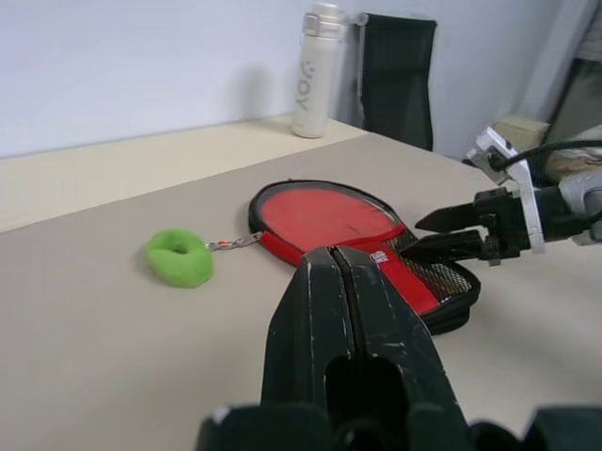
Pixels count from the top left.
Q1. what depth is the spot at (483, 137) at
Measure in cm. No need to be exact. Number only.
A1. 32

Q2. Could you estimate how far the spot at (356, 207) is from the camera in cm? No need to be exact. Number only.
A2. 48

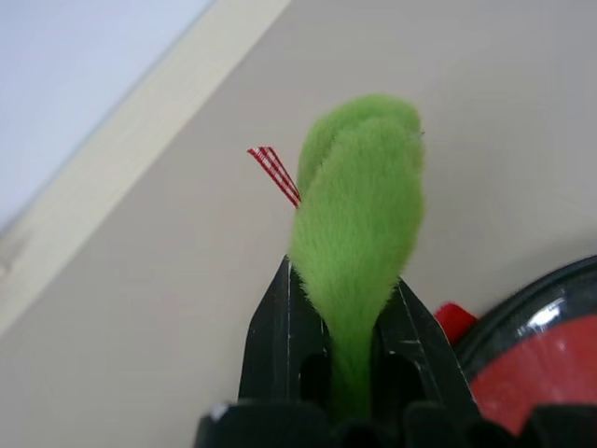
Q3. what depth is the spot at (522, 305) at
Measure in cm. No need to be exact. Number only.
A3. 13

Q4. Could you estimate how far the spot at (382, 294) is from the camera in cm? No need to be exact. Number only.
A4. 6

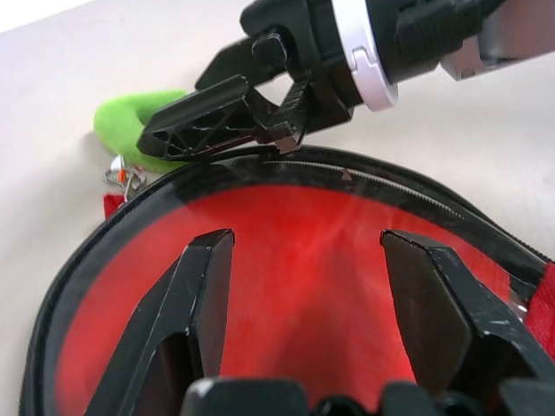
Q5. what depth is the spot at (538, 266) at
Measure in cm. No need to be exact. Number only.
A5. 13

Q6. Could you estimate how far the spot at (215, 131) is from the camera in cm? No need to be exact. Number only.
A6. 15

